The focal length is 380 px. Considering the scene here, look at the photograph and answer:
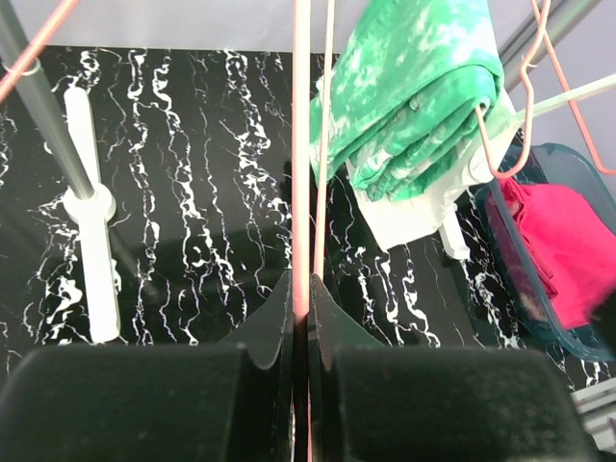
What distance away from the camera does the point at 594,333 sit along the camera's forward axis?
628 mm

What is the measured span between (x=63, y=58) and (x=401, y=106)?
55.3 centimetres

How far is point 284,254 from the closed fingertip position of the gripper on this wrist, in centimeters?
41.2

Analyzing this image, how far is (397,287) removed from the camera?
0.586 meters

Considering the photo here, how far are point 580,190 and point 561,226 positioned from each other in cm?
12.3

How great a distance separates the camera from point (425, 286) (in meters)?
0.600

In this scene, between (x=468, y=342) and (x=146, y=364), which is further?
(x=468, y=342)

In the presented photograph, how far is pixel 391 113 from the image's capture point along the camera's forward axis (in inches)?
14.87

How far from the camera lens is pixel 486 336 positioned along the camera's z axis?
594 millimetres

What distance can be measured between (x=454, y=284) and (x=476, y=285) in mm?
43

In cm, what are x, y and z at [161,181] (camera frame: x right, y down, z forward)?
(-21.9, -7.9, 55.3)

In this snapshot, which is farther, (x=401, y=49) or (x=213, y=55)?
(x=213, y=55)

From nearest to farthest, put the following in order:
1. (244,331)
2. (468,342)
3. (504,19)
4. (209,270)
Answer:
(244,331)
(209,270)
(468,342)
(504,19)

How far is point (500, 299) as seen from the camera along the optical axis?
0.627 meters

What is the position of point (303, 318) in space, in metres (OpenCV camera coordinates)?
(-0.002, 0.022, 0.099)

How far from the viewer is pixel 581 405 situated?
0.590 m

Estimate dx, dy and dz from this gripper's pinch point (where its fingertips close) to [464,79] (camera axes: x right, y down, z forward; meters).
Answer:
(0.131, -0.148, 0.161)

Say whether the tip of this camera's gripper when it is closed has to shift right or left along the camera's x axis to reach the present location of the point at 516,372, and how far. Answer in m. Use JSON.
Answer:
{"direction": "right", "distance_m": 0.020}

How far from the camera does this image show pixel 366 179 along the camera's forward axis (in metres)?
0.435

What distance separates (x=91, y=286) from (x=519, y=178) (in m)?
0.767

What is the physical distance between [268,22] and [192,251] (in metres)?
0.423

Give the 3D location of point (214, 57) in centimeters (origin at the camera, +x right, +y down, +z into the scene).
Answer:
(-17.1, -31.8, 66.8)

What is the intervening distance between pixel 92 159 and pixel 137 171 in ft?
0.193

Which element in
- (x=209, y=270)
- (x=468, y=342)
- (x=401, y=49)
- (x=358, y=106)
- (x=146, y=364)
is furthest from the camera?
(x=468, y=342)

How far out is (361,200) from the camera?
625mm

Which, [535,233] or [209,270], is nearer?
[209,270]

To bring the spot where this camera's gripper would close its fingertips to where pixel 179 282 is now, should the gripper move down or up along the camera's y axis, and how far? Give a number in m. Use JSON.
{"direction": "down", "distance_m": 0.045}
